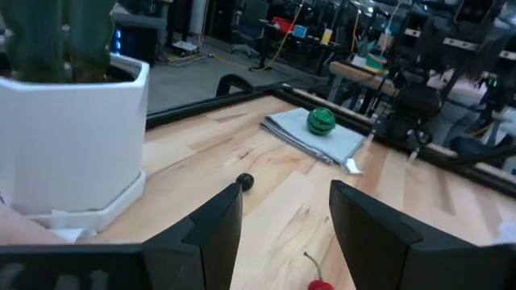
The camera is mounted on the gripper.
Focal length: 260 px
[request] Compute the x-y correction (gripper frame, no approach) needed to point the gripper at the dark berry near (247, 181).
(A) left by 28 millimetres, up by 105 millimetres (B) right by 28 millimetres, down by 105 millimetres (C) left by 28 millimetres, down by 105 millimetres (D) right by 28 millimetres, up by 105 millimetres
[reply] (C)
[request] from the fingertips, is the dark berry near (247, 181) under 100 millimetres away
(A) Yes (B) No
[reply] (B)
